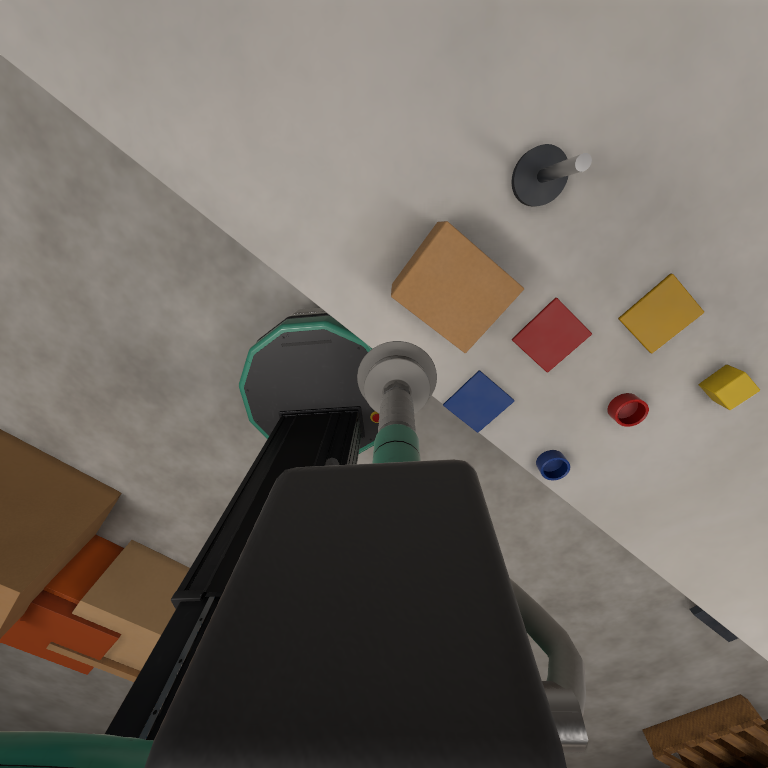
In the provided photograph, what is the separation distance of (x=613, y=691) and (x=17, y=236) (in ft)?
13.694

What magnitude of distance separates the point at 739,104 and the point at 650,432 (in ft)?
1.578

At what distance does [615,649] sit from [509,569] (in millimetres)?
1082

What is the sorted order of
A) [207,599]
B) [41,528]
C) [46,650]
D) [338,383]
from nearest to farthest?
[207,599], [338,383], [41,528], [46,650]

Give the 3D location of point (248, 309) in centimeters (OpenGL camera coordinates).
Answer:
(-52.2, 28.7, -129.7)

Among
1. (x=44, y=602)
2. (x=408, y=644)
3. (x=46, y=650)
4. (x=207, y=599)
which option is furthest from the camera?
(x=46, y=650)

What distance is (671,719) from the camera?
2.525 m

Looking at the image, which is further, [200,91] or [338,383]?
[338,383]

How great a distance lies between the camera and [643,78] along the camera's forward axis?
0.407 meters

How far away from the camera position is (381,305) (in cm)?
53.5

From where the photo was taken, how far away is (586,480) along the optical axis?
2.199 ft

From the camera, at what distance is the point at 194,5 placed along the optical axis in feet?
1.288

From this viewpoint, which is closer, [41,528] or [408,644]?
[408,644]

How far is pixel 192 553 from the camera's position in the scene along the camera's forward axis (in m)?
1.911

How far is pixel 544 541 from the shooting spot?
1.777 m

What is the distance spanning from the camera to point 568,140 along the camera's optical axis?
435mm

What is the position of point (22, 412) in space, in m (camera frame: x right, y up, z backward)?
(-1.649, -0.130, -1.537)

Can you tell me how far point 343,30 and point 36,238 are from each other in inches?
57.30

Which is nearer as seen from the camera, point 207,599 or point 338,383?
point 207,599

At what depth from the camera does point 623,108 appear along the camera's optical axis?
420 millimetres

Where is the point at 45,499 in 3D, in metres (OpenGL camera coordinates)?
(-1.512, -0.516, -1.505)

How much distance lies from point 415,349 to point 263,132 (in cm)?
44.3

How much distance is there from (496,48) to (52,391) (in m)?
1.975
